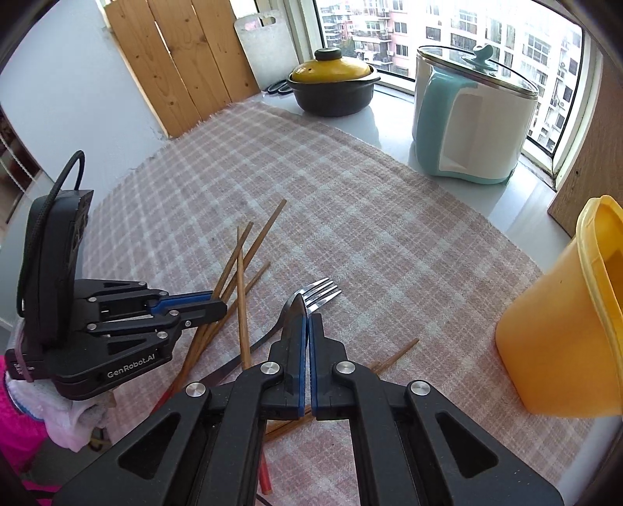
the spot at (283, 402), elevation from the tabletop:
125 mm
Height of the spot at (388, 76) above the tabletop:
23 mm
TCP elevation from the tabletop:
74 mm
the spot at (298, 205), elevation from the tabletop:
0 mm
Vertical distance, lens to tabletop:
203 mm
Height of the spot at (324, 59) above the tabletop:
104 mm
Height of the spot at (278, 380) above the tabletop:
121 mm
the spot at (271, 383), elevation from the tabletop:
122 mm
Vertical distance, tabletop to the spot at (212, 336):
0 mm
